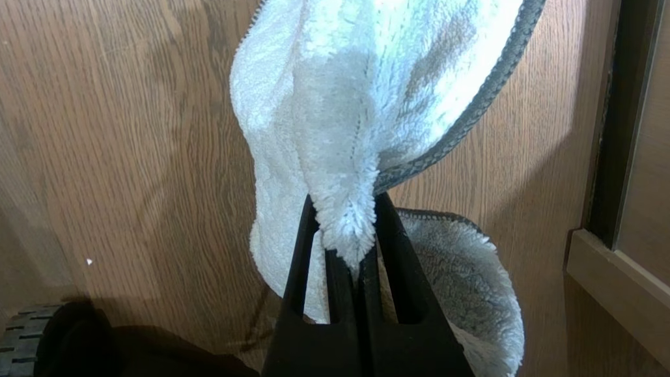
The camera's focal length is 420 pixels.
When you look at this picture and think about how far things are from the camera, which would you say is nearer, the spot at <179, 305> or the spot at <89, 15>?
the spot at <89, 15>

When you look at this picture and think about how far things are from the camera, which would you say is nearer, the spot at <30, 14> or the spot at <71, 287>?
the spot at <30, 14>

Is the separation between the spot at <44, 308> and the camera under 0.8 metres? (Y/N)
Y

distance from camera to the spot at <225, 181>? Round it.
0.46 metres

